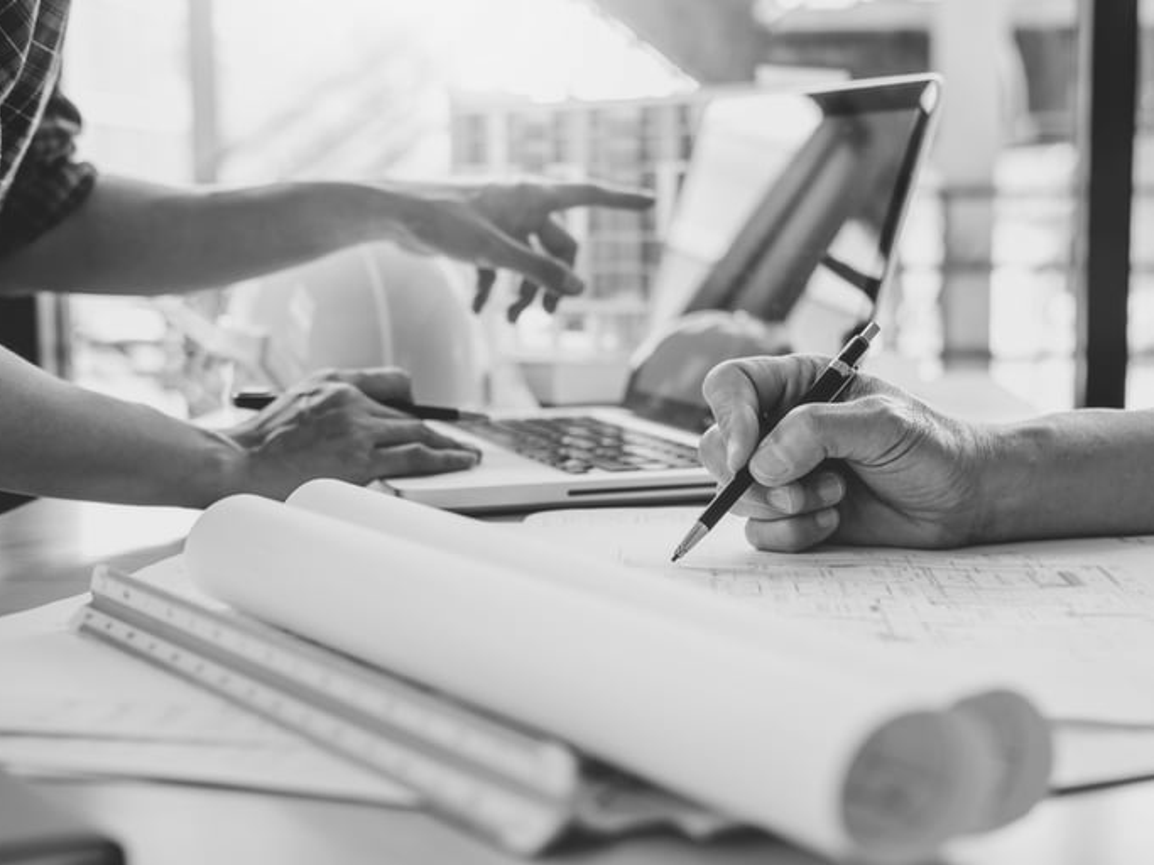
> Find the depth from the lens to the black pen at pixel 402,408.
43 inches.
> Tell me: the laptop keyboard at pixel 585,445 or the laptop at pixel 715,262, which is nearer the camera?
The laptop keyboard.
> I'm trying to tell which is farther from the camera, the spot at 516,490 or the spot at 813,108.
The spot at 813,108.
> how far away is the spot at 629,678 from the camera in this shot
24 inches.
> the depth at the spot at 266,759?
26 inches.
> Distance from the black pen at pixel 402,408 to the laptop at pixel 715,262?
11 inches.
